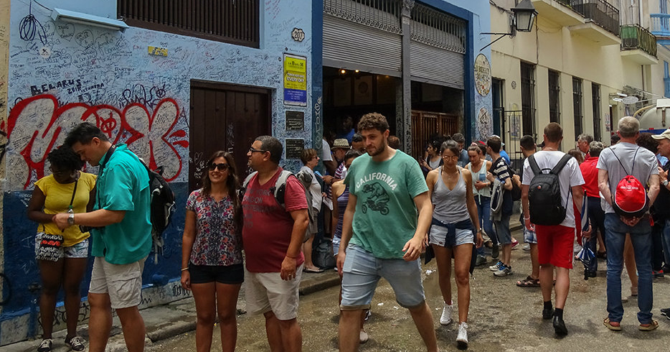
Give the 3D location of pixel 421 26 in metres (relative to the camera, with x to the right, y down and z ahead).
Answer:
(1.61, -2.77, 10.16)

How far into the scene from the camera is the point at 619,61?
1835cm

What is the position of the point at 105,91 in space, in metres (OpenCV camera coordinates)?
(-2.23, -0.82, 5.42)

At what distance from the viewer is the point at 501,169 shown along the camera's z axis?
7.38m

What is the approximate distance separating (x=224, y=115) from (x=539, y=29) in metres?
9.72

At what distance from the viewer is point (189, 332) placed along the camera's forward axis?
5240 millimetres

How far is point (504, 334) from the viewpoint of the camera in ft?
15.7

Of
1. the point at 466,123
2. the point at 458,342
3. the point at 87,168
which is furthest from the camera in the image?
the point at 466,123

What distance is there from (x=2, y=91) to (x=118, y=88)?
1.03m

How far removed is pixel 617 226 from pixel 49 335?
490 cm

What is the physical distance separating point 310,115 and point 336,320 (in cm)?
323

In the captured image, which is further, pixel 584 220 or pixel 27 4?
pixel 584 220

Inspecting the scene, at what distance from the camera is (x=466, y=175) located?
5.00 meters

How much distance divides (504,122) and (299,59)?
6570mm

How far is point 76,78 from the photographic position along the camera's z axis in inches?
205

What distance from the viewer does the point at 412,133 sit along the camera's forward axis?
10093mm

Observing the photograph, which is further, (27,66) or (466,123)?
(466,123)

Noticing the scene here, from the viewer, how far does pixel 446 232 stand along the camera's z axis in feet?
15.7

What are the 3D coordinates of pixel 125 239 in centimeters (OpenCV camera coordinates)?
(-143, 43, 384)

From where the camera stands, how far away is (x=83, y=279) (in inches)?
208

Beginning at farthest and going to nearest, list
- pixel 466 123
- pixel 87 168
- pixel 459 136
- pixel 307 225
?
pixel 466 123 → pixel 459 136 → pixel 87 168 → pixel 307 225

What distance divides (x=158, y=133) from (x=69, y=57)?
113 cm

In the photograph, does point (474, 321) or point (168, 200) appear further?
point (474, 321)
